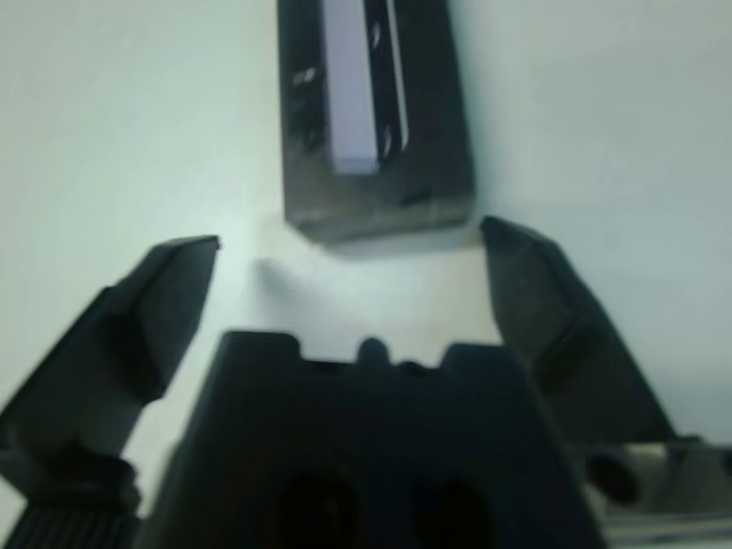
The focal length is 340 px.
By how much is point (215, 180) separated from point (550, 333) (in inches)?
5.92

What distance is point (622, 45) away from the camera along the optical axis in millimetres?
136

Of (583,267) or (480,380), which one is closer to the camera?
(480,380)

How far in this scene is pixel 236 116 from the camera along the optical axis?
0.164 meters

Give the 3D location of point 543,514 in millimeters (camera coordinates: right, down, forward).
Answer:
(23, 28, 39)

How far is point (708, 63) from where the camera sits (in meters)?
0.128

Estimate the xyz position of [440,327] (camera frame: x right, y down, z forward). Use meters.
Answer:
(0.039, 0.021, 0.139)

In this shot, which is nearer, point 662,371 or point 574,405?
point 574,405

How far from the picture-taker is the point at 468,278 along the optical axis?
139mm

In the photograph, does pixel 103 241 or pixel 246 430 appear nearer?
pixel 246 430

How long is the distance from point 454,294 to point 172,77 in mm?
176

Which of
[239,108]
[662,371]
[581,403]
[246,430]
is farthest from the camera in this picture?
[239,108]

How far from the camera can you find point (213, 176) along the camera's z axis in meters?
0.162

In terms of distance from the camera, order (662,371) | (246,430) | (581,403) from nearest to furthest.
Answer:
(246,430)
(581,403)
(662,371)

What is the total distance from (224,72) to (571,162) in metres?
0.165

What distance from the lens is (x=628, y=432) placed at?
6.1 centimetres

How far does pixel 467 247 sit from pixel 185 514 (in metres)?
0.129

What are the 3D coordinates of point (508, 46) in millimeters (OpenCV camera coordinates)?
(71, -100, 145)

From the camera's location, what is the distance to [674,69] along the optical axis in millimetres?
131

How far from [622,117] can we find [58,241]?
26.8 cm

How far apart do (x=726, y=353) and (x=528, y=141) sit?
0.110 metres

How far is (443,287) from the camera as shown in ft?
0.460

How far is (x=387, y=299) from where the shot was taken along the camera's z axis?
5.64 inches
